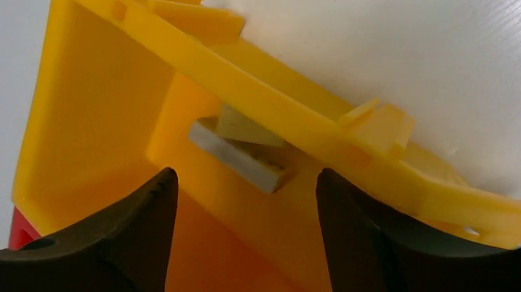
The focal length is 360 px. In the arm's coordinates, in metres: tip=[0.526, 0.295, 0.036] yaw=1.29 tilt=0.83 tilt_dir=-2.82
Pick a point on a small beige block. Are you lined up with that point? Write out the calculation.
Small beige block: at (238, 156)
Going straight down, the gripper lands at: (292, 152)
Gap right in the picture ~ -0.021 m
Gap up in the picture ~ -0.001 m
Picture right, in the arm's axes = (cos(yaw), sin(yaw)) = (cos(1.29), sin(1.29)) = (0.277, 0.961)
Picture up, in the arm's axes = (-sin(yaw), cos(yaw)) = (-0.961, 0.277)
Move = gap right * picture right + gap up * picture up = -0.021 * (0.277, 0.961) + (-0.001) * (-0.961, 0.277) = (-0.005, -0.020) m
New position = tip + move = (0.526, 0.295) + (-0.005, -0.020) = (0.521, 0.275) m
Length of the move = sqrt((-0.005)**2 + (-0.020)**2) = 0.021 m
Lined up (within 0.02 m)? 0.021 >= 0.02, so no
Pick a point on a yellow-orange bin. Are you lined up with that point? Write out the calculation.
Yellow-orange bin: at (92, 108)
Going straight down, the gripper lands at: (292, 152)
Gap right in the picture ~ -0.076 m
Gap up in the picture ~ 0.025 m
Picture right, in the arm's axes = (cos(yaw), sin(yaw)) = (cos(1.29), sin(1.29)) = (0.277, 0.961)
Picture up, in the arm's axes = (-sin(yaw), cos(yaw)) = (-0.961, 0.277)
Move = gap right * picture right + gap up * picture up = -0.076 * (0.277, 0.961) + 0.025 * (-0.961, 0.277) = (-0.045, -0.066) m
New position = tip + move = (0.526, 0.295) + (-0.045, -0.066) = (0.481, 0.229) m
Length of the move = sqrt((-0.045)**2 + (-0.066)**2) = 0.080 m
Lined up (within 0.02 m)? 0.080 >= 0.02, so no
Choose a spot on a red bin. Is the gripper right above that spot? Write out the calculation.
Red bin: at (20, 227)
Going straight down, the gripper lands at: (292, 152)
Gap right in the picture ~ -0.109 m
Gap up in the picture ~ -0.034 m
Picture right, in the arm's axes = (cos(yaw), sin(yaw)) = (cos(1.29), sin(1.29)) = (0.277, 0.961)
Picture up, in the arm's axes = (-sin(yaw), cos(yaw)) = (-0.961, 0.277)
Move = gap right * picture right + gap up * picture up = -0.109 * (0.277, 0.961) + (-0.034) * (-0.961, 0.277) = (0.002, -0.114) m
New position = tip + move = (0.526, 0.295) + (0.002, -0.114) = (0.528, 0.181) m
Length of the move = sqrt(0.002**2 + (-0.114)**2) = 0.114 m
Lined up (within 0.02 m)? 0.114 >= 0.02, so no
